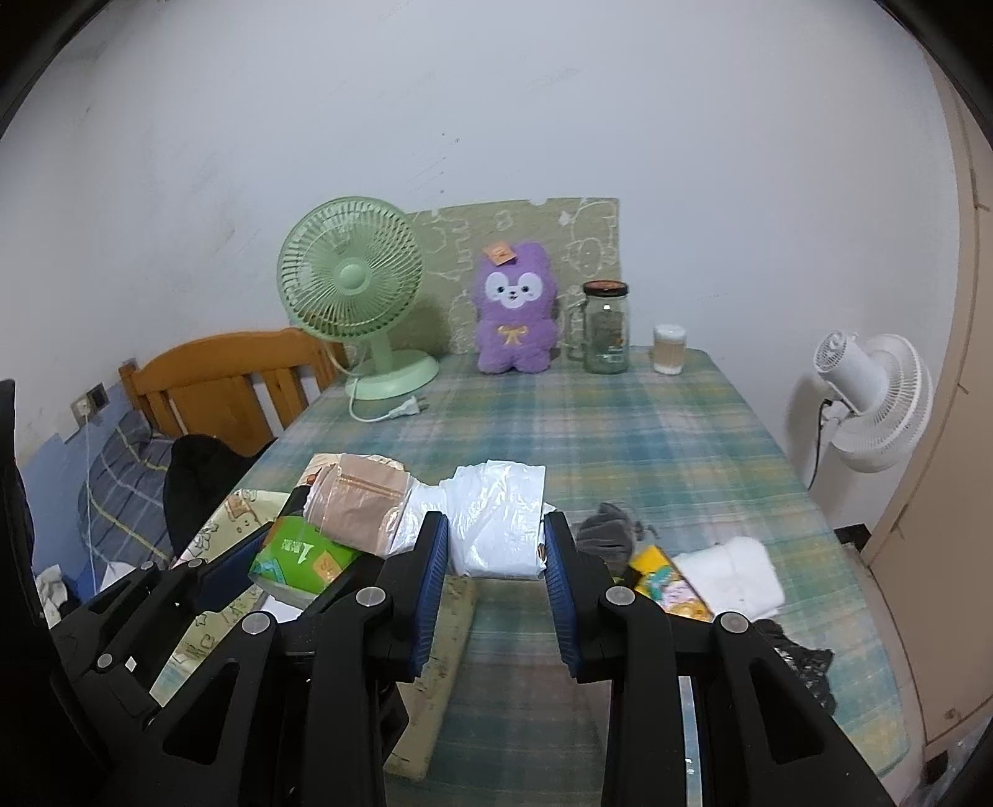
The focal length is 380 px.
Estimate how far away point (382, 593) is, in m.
0.078
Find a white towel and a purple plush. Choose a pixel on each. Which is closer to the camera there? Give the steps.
White towel: at (732, 575), depth ≈ 23.0 cm
Purple plush: at (515, 295), depth ≈ 57.7 cm
Comparison: 23.0 < 57.7
Answer: white towel
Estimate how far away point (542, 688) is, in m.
0.210
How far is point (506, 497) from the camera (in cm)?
11.9
